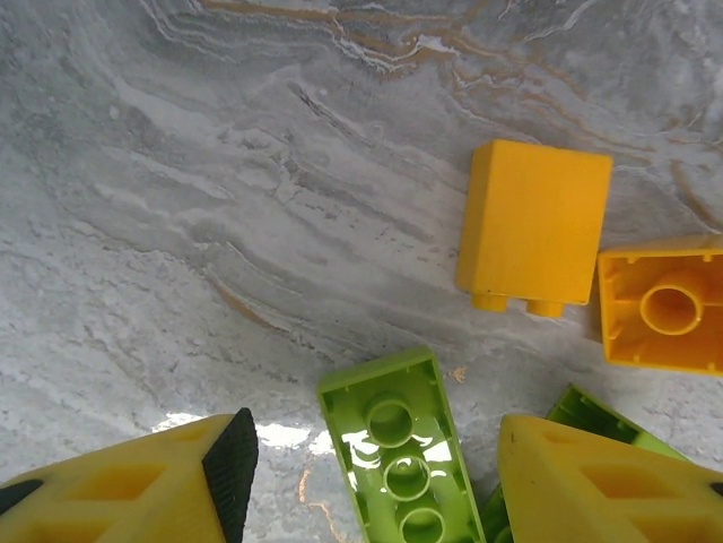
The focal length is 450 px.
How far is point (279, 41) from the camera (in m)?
0.11
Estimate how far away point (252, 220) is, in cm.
11.8
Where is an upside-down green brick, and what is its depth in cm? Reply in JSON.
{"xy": [406, 447], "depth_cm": 11.8}
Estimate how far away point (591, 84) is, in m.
0.12
